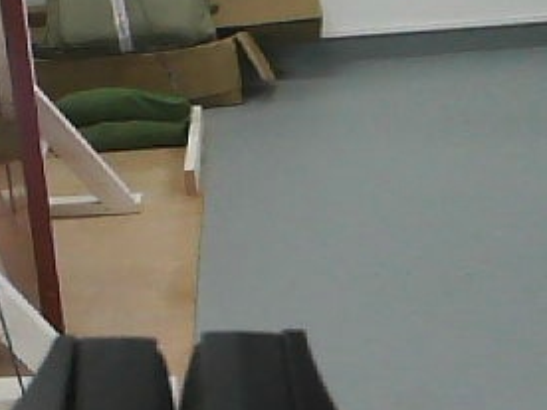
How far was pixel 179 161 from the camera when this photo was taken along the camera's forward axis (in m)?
2.989

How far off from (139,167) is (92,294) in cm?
82.7

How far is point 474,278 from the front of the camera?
2212 mm

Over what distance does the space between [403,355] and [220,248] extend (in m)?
0.633

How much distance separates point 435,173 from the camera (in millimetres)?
2826

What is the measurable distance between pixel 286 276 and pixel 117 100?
109.2 centimetres

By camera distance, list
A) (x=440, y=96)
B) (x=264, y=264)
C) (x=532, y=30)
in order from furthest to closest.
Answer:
(x=532, y=30) → (x=440, y=96) → (x=264, y=264)

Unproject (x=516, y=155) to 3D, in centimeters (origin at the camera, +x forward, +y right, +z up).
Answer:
(291.8, 69.4, 14.5)

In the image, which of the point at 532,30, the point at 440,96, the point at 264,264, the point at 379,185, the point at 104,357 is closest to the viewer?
the point at 104,357

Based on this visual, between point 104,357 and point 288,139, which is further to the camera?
point 288,139

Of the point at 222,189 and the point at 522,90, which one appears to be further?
the point at 522,90

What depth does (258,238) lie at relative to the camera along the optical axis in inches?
96.79

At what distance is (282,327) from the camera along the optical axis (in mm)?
2028

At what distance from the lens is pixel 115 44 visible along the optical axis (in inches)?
134.70

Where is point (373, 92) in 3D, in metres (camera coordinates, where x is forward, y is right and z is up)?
(3.643, 0.365, 0.416)

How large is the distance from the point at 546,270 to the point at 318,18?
1.761 m

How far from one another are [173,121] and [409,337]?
1362 mm

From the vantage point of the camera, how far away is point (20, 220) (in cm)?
184.8

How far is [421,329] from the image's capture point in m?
2.011

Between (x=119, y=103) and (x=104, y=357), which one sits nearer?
(x=104, y=357)

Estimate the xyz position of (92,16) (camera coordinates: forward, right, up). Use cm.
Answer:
(338.9, -63.7, 66.3)

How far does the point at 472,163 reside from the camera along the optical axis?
9.456 ft

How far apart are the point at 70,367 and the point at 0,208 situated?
2.071 metres
